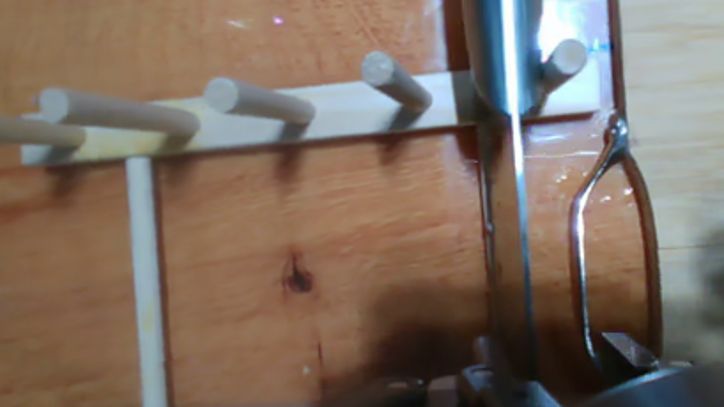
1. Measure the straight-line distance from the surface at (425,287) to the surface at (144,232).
4.2 inches
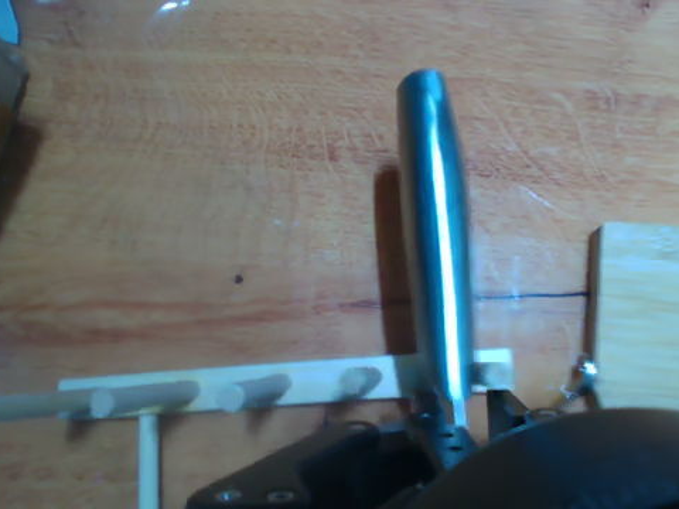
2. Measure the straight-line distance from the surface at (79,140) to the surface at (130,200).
1.7 inches
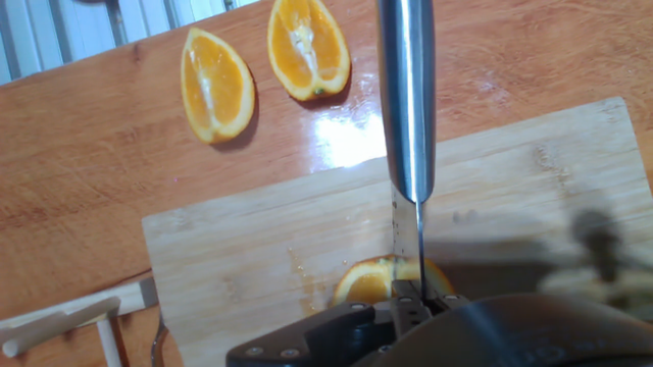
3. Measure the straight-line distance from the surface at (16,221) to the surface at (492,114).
14.3 inches
